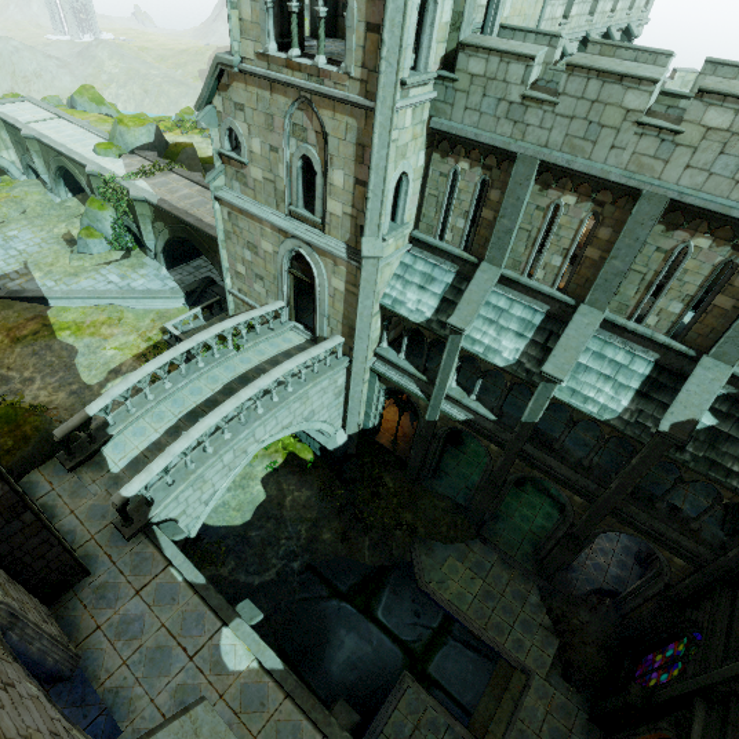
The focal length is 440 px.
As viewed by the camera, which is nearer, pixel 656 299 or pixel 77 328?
pixel 656 299

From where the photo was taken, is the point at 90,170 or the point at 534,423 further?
the point at 90,170

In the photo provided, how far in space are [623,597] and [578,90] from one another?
17.2 m

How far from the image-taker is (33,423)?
43.3ft

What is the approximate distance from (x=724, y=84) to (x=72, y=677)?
18578mm

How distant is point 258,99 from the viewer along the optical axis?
13.4 metres

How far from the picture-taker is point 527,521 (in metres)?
20.1

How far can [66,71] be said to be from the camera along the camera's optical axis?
72.9 meters

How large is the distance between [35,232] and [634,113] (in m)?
36.8

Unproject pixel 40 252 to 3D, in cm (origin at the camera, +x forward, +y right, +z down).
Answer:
(2888, -2246, -796)

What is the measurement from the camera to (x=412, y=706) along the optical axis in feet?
49.5

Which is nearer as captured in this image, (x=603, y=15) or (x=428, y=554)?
(x=428, y=554)

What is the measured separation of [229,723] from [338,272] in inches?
484

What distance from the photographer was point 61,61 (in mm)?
73317

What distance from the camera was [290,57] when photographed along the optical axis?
11861 mm

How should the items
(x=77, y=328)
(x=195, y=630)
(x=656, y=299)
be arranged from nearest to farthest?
(x=195, y=630), (x=656, y=299), (x=77, y=328)

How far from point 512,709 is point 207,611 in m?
11.3

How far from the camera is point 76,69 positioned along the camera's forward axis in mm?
73837

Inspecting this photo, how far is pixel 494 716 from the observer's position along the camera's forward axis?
1525 centimetres

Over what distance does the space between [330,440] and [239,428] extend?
6.62 meters

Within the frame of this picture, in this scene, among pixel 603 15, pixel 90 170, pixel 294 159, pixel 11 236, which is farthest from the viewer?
pixel 11 236

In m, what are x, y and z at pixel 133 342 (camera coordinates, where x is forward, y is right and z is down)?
(25.23, -13.91, -1.59)

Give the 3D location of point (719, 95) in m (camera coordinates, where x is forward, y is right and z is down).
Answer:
(9.11, 7.05, -5.55)
